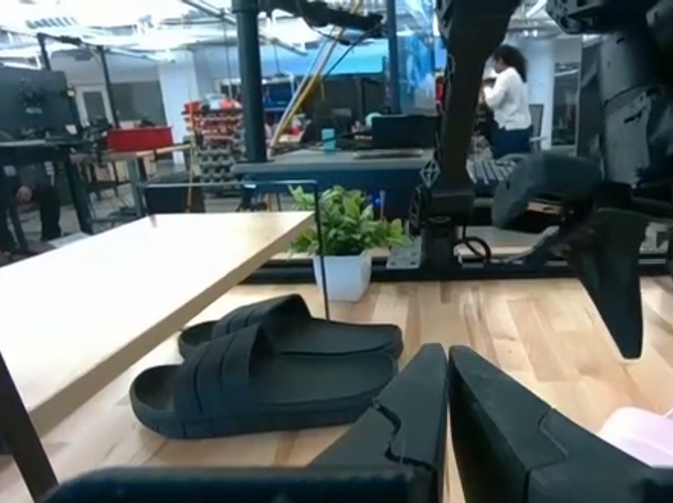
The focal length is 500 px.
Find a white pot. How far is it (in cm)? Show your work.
Location: (347, 267)
Edges: (342, 257), (346, 301)
Span in the image = sqrt((346 - 342)^2 + (301 - 257)^2) = 44 px
Physical span ≈ 6.5 cm
Depth = focal length * physical span / span in the image = 500 * 6.5 / 44 = 73.9 cm
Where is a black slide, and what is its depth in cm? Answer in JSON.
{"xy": [241, 389], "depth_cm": 43.1}
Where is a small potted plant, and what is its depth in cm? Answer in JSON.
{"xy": [357, 233], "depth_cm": 68.6}
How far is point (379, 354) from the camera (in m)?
0.530
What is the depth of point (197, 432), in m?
0.422
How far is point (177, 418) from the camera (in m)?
0.427
